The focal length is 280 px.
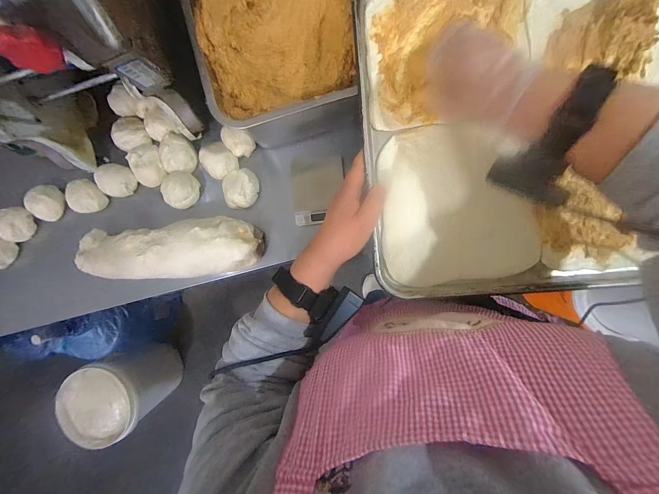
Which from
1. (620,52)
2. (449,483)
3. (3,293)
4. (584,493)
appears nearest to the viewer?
(584,493)

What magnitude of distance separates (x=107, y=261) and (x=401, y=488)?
572mm

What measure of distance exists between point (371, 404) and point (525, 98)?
28.5 cm

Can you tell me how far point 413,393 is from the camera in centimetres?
21.4

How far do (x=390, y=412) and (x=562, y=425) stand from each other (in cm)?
10.6

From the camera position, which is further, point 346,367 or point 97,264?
point 97,264

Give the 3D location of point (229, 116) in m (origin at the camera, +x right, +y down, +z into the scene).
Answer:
(-0.149, -0.195, 0.413)

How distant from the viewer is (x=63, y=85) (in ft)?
1.70

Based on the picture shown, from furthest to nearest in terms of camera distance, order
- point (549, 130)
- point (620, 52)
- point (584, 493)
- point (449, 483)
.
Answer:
point (620, 52)
point (549, 130)
point (449, 483)
point (584, 493)

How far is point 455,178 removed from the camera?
0.34 metres

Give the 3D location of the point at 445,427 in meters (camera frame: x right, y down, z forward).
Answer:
(0.075, 0.116, 0.178)

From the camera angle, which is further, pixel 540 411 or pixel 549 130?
pixel 549 130

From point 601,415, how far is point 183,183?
0.62 metres

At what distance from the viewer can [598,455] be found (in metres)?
0.15

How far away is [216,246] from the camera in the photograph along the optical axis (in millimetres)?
489

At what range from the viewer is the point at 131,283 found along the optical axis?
3.571ft

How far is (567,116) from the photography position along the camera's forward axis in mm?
218

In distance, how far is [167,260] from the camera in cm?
49.5

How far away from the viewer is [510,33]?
0.34 m

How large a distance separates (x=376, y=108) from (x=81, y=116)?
1.938 ft

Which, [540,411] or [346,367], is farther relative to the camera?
[346,367]

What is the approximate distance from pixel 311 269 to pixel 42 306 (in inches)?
34.67

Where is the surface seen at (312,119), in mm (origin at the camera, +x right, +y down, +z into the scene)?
(-30, -230, 498)
